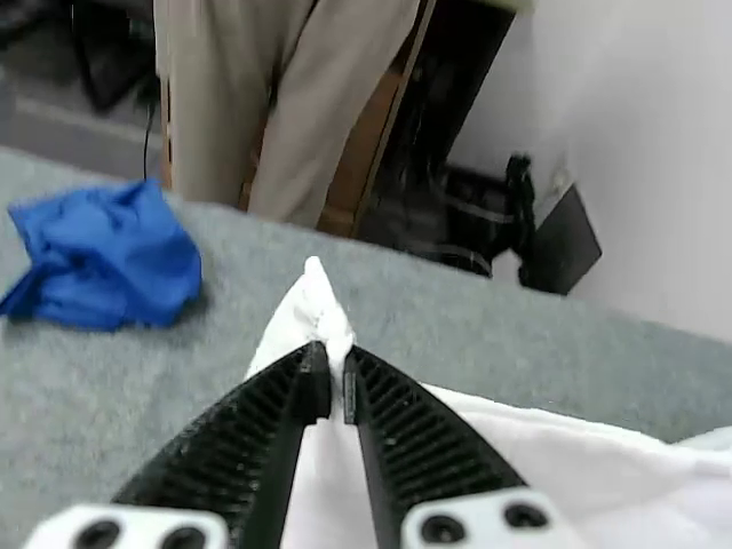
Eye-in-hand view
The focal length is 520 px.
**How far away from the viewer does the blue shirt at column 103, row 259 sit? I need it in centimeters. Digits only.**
44.1

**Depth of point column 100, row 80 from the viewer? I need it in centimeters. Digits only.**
160.8

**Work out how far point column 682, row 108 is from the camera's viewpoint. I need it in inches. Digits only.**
32.5

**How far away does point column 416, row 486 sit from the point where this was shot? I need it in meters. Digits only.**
0.085

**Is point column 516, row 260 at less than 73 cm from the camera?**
no

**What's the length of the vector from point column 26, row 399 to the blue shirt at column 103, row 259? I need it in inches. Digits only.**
5.2

